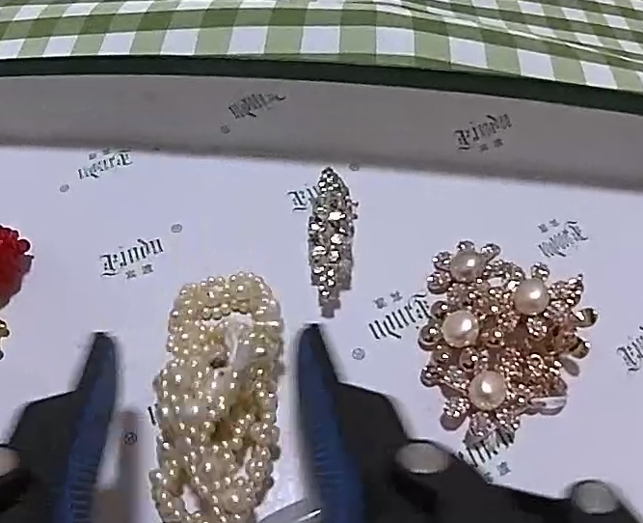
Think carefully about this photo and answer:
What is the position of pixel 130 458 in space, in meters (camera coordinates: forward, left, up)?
(0.128, 0.043, -0.047)

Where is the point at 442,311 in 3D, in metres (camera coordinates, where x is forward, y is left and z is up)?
(0.153, -0.032, -0.013)

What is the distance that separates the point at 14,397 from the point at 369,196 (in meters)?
0.116

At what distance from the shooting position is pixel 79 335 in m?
0.147

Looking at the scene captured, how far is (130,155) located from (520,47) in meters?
0.157

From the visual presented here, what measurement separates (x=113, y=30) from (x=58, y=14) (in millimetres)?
38

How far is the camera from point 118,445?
0.130m

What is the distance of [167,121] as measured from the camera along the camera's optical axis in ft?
0.601

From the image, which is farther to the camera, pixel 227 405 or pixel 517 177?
pixel 517 177

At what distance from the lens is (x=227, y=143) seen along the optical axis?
0.617 feet

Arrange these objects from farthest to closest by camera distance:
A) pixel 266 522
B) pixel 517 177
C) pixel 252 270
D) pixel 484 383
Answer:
pixel 517 177
pixel 252 270
pixel 484 383
pixel 266 522

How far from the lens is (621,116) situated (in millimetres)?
167

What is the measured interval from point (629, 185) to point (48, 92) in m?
0.201

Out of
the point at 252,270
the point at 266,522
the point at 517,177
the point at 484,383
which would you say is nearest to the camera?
the point at 266,522

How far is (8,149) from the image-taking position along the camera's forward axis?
190mm

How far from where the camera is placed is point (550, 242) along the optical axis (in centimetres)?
17.0

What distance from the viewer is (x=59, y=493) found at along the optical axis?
2.90 inches

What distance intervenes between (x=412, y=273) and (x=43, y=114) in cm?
13.3

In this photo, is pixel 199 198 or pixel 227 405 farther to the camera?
pixel 199 198

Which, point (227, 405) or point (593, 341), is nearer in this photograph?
point (227, 405)

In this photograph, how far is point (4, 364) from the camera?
0.140 m

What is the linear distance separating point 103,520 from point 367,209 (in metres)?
0.112

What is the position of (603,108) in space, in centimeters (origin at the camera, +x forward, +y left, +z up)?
(16.6, -9.1, 4.4)
